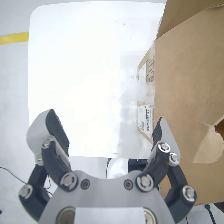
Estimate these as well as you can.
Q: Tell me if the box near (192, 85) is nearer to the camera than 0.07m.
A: No
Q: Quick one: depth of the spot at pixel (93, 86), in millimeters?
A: The spot at pixel (93, 86) sits about 381mm away.
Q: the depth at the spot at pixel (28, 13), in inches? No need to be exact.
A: Somewhere near 35in.
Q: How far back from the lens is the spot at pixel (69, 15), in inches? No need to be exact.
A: Approximately 14in.
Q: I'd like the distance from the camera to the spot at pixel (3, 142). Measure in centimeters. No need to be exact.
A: Roughly 98cm from the viewpoint.
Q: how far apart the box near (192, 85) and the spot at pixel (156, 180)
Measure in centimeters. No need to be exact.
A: Best guess: 15cm.
